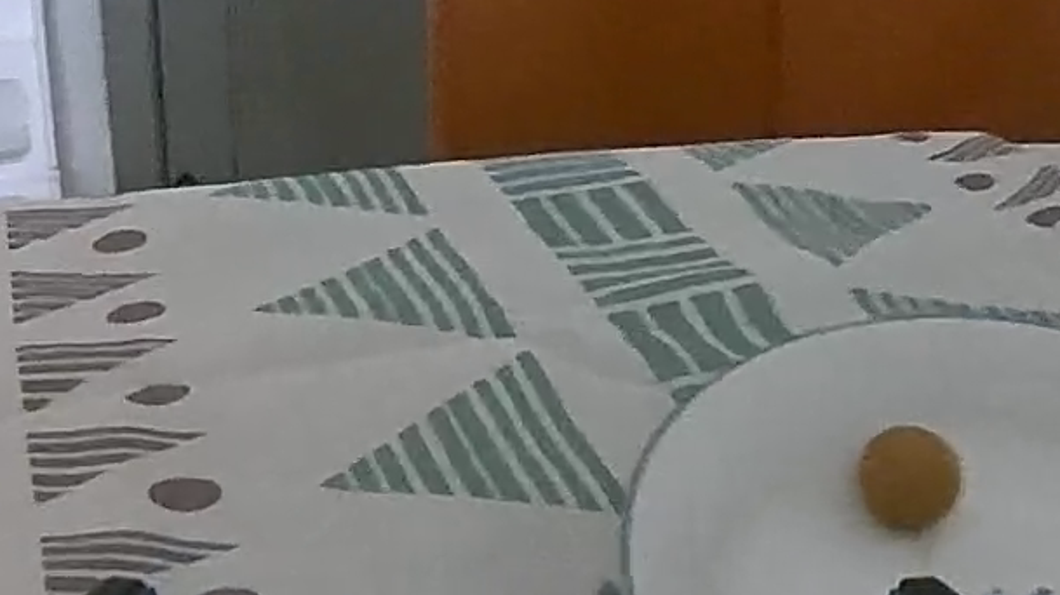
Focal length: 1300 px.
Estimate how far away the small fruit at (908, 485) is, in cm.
33.1
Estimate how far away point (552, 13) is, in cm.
68.2
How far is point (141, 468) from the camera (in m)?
0.33
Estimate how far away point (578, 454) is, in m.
0.35
